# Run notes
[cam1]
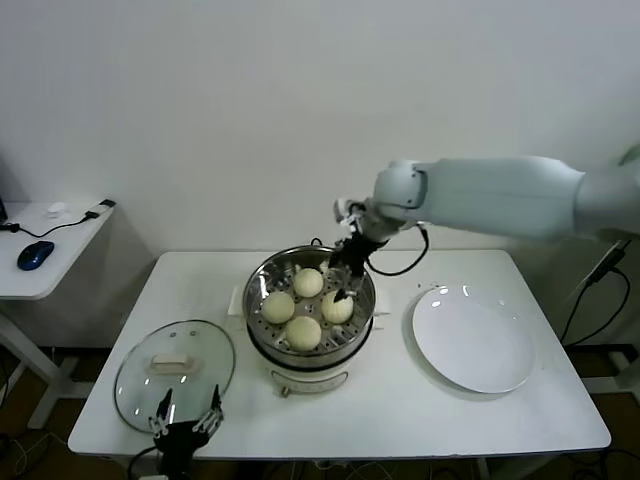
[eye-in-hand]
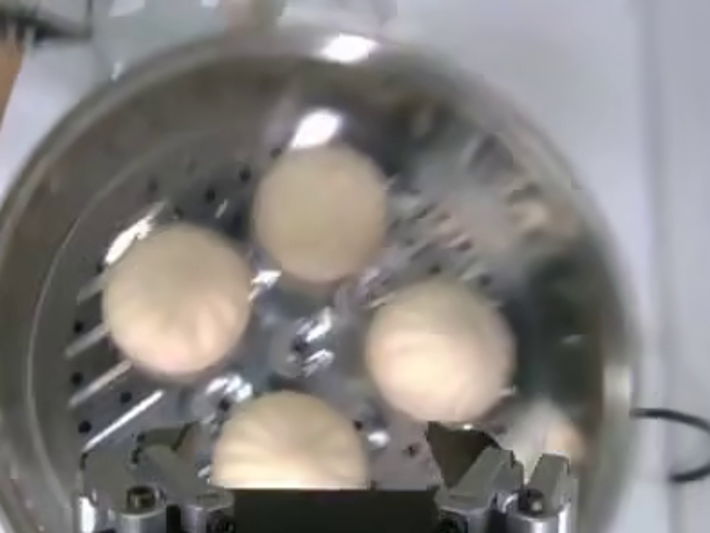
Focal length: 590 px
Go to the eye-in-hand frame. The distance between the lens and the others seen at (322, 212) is 308 millimetres.
